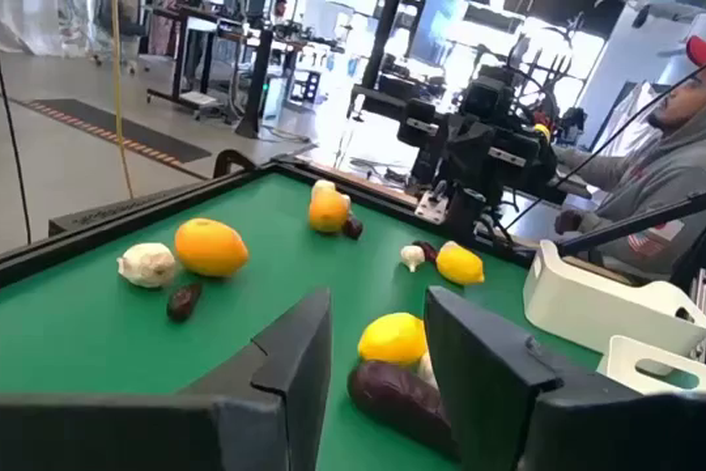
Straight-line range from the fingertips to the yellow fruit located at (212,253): 13.5 inches.
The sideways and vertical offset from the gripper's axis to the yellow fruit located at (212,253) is 5.4 inches left and 4.0 inches down.
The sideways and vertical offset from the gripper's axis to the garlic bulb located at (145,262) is 7.4 inches left and 3.8 inches down.
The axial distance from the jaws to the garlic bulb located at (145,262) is 10.3 inches.
